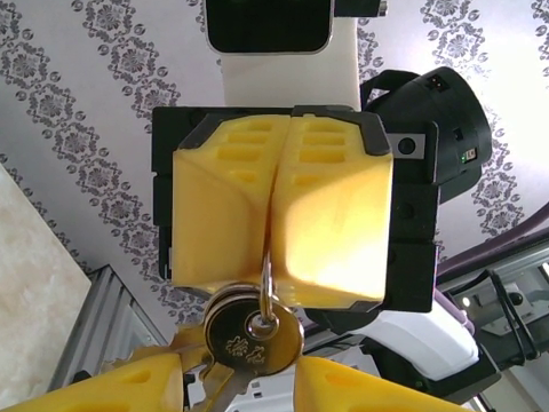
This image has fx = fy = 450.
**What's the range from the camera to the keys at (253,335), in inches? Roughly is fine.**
3in.

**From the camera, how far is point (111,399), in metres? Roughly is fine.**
0.07m.

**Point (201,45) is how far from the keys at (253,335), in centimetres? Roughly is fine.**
57cm.

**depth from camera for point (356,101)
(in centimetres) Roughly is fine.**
17cm.

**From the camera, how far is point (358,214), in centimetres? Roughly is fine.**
9cm.

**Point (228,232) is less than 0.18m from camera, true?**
Yes.

